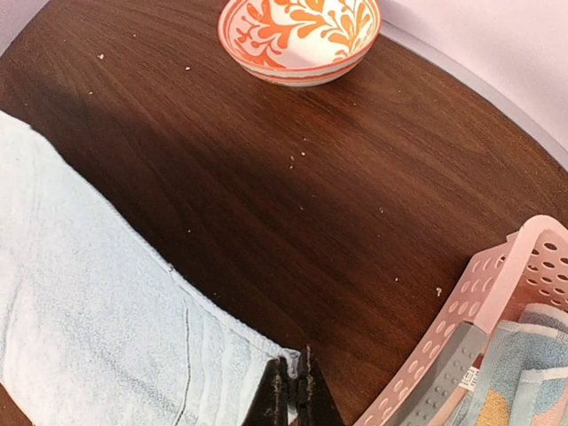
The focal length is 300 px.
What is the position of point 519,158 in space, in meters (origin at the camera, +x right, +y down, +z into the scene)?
(0.191, -0.044, 0.195)

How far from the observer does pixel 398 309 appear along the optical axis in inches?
7.23

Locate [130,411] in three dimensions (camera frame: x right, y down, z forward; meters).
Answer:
(-0.124, 0.158, 0.178)

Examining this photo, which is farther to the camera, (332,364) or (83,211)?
(83,211)

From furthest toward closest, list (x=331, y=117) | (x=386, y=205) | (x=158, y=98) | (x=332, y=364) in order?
(x=158, y=98), (x=331, y=117), (x=386, y=205), (x=332, y=364)

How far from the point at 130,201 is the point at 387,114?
218 mm

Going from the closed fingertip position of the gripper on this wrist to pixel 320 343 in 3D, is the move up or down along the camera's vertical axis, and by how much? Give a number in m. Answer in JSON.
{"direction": "down", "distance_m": 0.032}

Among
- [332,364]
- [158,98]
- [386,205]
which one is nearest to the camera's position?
[332,364]

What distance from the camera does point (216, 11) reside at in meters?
0.268

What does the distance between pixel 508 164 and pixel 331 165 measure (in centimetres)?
14.8

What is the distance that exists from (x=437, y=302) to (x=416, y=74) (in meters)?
0.182

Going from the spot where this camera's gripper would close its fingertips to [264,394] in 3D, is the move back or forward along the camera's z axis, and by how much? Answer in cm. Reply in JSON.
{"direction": "back", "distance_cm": 2.3}

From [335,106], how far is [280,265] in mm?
127

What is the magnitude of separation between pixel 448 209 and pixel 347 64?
121 mm

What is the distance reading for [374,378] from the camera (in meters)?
0.174

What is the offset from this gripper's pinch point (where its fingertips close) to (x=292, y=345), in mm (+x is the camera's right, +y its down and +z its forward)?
(1, 35, 94)

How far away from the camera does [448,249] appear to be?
18.8 cm

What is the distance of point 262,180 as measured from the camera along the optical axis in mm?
215

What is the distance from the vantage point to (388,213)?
0.199 m

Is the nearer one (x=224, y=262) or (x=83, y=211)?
(x=224, y=262)

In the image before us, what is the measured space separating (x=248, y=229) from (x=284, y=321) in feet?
0.222

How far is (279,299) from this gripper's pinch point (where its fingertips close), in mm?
103

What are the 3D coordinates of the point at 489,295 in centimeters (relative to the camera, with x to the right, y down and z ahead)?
(8.4, 3.5, 10.3)

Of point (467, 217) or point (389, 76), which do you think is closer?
point (467, 217)

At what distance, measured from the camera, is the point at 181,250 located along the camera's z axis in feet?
0.690

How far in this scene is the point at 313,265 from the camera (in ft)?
0.647

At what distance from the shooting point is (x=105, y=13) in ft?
0.996
